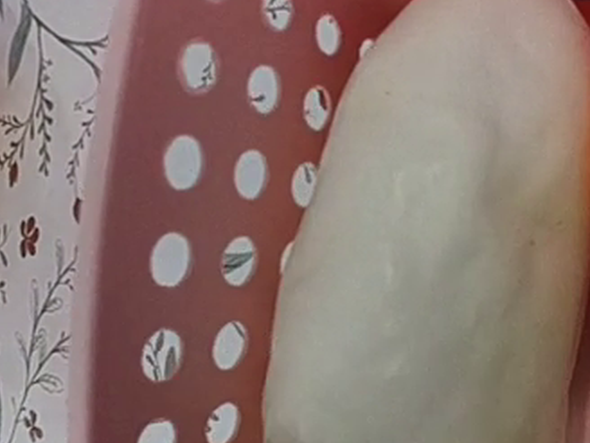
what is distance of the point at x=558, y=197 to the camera 0.081 metres
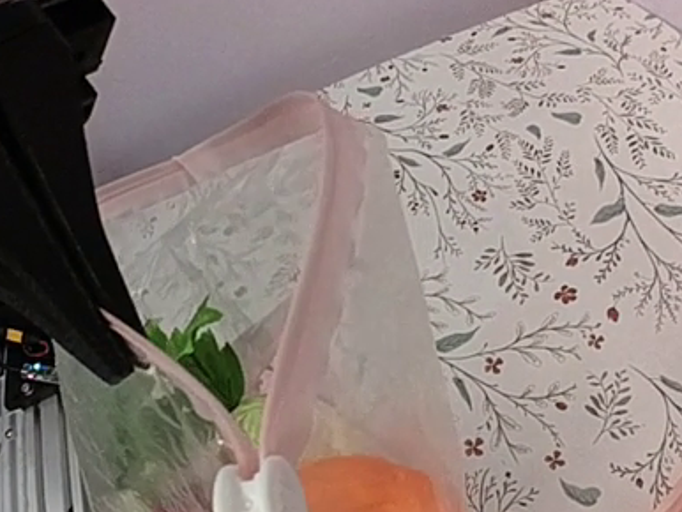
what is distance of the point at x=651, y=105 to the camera 0.530 metres
